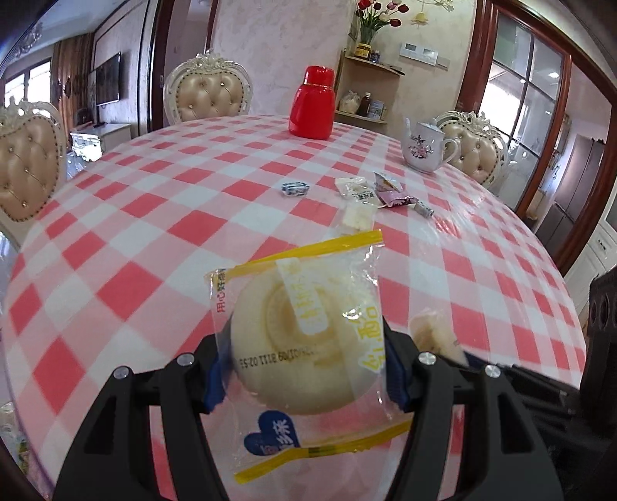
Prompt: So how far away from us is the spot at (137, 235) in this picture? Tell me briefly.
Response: The camera sees the spot at (137, 235) at a depth of 227 millimeters.

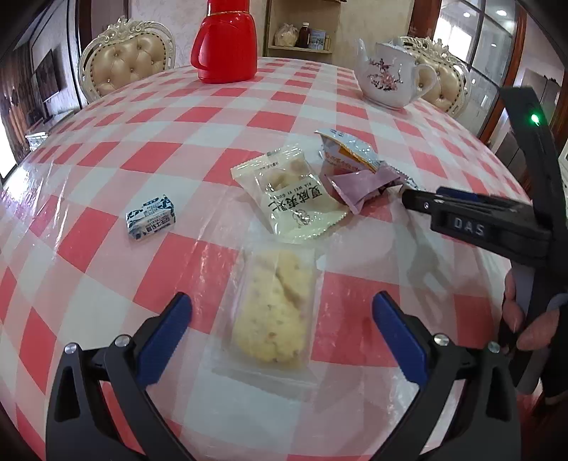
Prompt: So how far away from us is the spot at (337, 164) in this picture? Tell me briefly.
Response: The camera sees the spot at (337, 164) at a depth of 179 millimeters.

